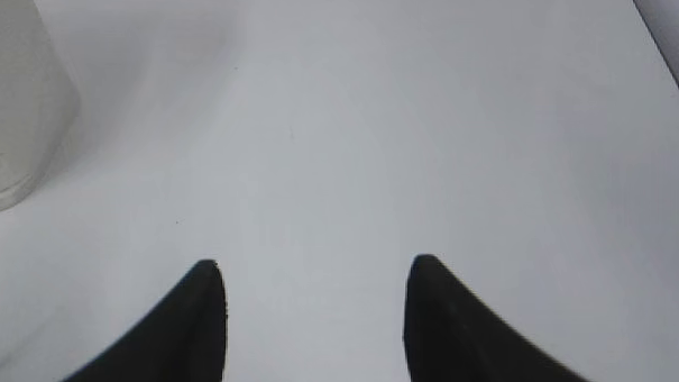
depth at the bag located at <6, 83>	13.4 inches
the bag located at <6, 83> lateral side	left
